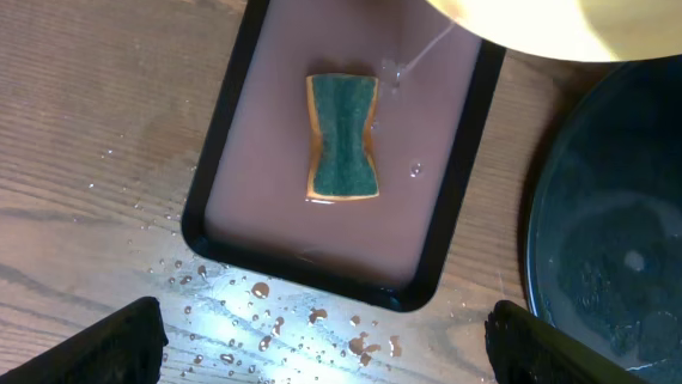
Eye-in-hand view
Q: What would the sponge at [341, 138] measure tip to tip?
A: It comes to about 9.2 cm.
Q: Measured side to side, is the sponge at [341, 138] larger than 10 cm? (Y/N)
A: N
Q: Compute the depth of the sponge at [341, 138] in camera coordinates.
A: 28.4 cm.
